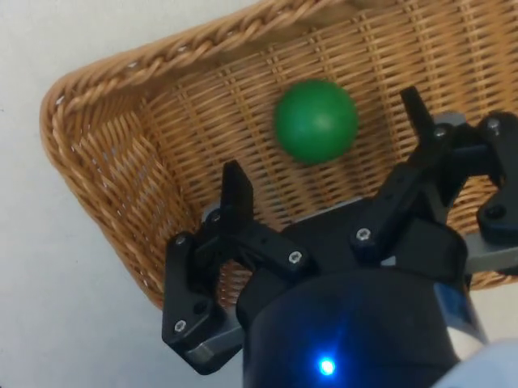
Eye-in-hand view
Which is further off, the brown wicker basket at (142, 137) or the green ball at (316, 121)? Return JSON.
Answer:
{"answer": "brown wicker basket"}
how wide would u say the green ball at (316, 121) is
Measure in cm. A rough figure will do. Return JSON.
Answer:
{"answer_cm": 4}
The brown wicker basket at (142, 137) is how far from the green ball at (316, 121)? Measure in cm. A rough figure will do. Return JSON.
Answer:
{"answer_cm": 11}
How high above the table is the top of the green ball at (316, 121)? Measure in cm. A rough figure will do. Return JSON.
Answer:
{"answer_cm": 5}
